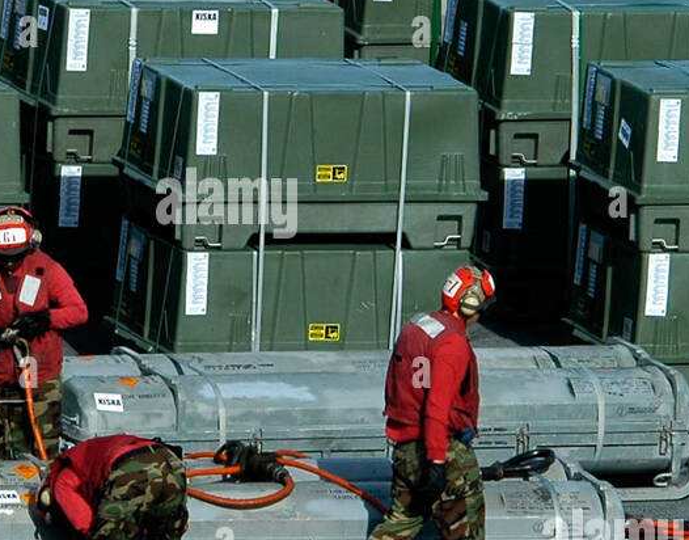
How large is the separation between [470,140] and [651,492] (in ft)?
9.21

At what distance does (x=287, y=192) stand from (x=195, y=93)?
896 millimetres

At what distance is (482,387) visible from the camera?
2109 cm

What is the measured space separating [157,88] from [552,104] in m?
3.42

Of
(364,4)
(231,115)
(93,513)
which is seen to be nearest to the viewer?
(93,513)

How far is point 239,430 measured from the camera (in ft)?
67.5

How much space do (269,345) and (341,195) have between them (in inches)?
43.5

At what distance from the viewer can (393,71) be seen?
23305 mm

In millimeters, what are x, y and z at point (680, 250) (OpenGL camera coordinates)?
(2259, 128, -22982)

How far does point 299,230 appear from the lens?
22.5m

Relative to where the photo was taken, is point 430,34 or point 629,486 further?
point 430,34

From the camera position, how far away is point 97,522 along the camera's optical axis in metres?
18.5

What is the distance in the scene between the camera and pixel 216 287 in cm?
2247

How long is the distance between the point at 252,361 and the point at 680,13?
5351 millimetres

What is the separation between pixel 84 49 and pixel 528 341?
150 inches

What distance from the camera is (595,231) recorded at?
23480 mm

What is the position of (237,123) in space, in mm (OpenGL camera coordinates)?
(-701, 959, -22331)

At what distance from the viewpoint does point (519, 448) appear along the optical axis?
21052 millimetres

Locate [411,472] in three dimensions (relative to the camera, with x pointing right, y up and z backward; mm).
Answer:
(378, -1137, -19136)

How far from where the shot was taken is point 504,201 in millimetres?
24789

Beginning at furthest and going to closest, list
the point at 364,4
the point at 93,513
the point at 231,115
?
the point at 364,4 > the point at 231,115 > the point at 93,513

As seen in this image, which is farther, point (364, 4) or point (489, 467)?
point (364, 4)

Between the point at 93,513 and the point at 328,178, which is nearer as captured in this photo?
the point at 93,513
